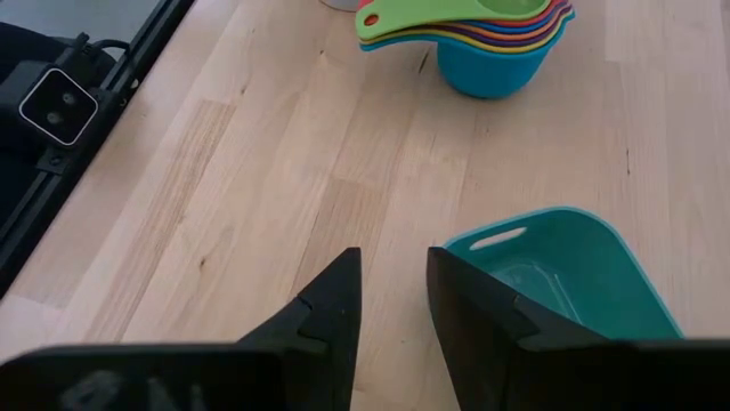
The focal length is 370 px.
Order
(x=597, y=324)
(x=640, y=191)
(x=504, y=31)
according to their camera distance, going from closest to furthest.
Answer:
(x=597, y=324) → (x=504, y=31) → (x=640, y=191)

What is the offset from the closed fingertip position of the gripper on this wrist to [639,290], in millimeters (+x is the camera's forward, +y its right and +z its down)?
(71, 125, 23)

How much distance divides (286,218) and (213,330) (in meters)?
0.082

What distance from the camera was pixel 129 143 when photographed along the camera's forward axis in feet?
0.908

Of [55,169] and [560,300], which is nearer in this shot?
[560,300]

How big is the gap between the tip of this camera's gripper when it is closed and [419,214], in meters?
0.147

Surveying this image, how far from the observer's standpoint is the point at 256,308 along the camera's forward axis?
0.226 meters

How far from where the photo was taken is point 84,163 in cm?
27.4

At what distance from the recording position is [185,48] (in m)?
0.323

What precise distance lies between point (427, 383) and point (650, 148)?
0.232 m

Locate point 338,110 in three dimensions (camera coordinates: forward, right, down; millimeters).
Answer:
(291, -22, -75)

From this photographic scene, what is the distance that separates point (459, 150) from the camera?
27.3cm

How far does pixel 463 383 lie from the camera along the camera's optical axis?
0.260 feet

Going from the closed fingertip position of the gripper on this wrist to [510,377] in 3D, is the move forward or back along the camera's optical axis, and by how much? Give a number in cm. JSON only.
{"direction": "back", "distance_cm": 4.9}

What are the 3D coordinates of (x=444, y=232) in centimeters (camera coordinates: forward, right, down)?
(24.7, 5.3, 1.8)

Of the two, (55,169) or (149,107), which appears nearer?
(55,169)

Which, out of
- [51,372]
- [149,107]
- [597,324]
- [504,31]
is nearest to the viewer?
[51,372]

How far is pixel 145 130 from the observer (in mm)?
282

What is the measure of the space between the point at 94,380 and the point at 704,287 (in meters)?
0.307

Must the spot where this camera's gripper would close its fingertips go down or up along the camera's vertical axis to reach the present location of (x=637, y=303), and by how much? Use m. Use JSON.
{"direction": "down", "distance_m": 0.030}

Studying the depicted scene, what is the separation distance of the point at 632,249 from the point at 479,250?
112 mm

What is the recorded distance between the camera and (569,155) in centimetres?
26.8

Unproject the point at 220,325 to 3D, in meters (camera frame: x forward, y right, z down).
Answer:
(0.222, -0.088, 0.073)

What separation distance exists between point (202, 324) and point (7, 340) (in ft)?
0.383

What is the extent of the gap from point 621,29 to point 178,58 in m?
0.384

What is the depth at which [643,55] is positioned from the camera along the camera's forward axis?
302mm

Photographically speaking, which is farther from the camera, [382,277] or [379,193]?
[379,193]
